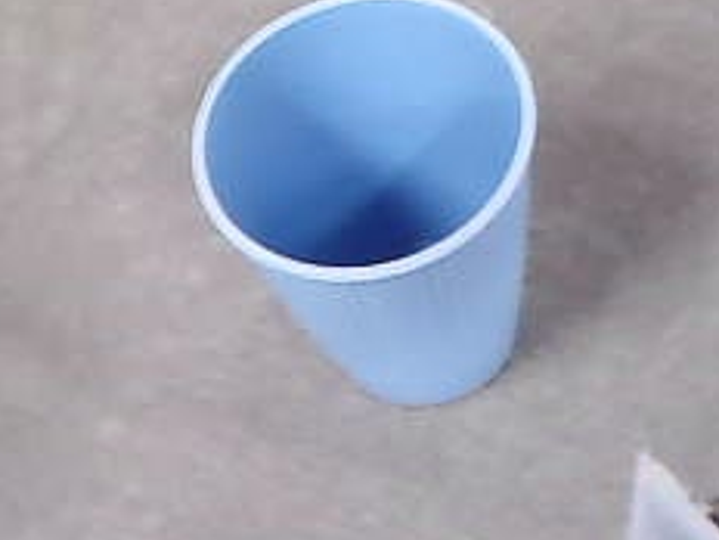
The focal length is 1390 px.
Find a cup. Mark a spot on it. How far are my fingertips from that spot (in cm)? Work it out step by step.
Where the fingertips would meet: at (166, 520), depth: about 13.4 cm
Cup: at (367, 128), depth: about 39.1 cm
Ahead = object depth - fingertip depth = 39.1 - 13.4 = 25.7 cm
Right of the fingertips: about 5.6 cm
Down from the fingertips: about -6.0 cm
Straight-line distance = sqrt(ahead^2 + right^2 + down^2) = sqrt(25.7^2 + 5.6^2 + (-6.0)^2) = 27.0 cm
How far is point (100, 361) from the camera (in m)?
0.448
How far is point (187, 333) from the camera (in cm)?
44.3
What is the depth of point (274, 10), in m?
0.495
